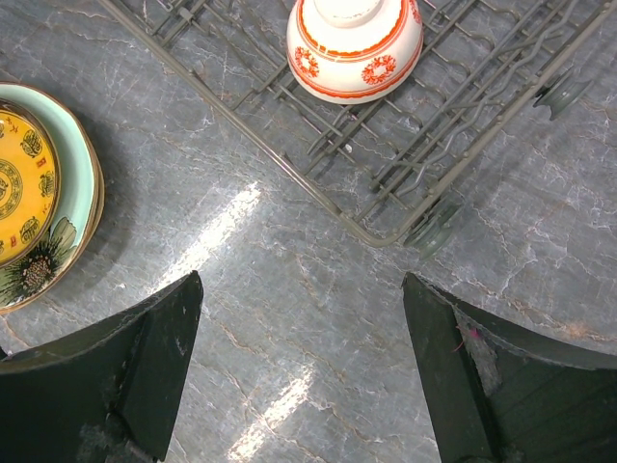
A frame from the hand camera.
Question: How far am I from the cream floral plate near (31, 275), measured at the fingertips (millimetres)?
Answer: The gap is 290 millimetres.

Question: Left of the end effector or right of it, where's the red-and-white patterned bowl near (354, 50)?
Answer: right

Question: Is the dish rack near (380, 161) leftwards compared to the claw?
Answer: No.

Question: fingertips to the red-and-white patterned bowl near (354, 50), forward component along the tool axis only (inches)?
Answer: 7.7 inches along the approach axis.

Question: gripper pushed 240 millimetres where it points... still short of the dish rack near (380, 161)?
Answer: No.

